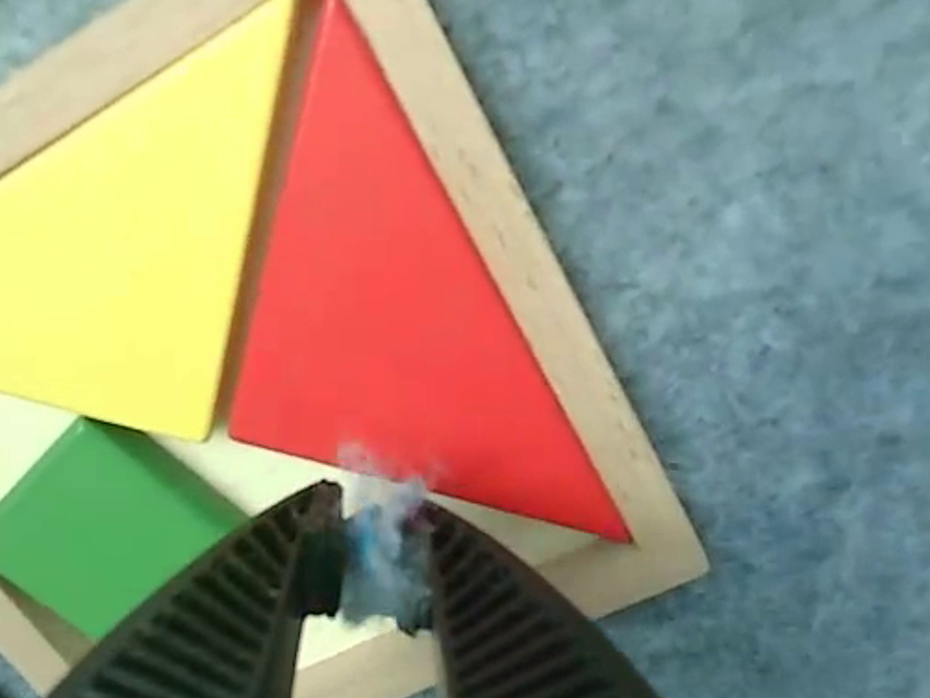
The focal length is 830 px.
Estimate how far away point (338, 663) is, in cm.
15.7
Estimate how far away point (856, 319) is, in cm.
13.1
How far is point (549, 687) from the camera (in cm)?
8.8
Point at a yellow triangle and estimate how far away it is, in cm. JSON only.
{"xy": [73, 289], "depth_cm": 12.6}
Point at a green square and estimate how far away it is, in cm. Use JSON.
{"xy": [110, 513], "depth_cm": 14.0}
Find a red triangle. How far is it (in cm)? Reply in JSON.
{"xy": [386, 347], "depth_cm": 12.7}
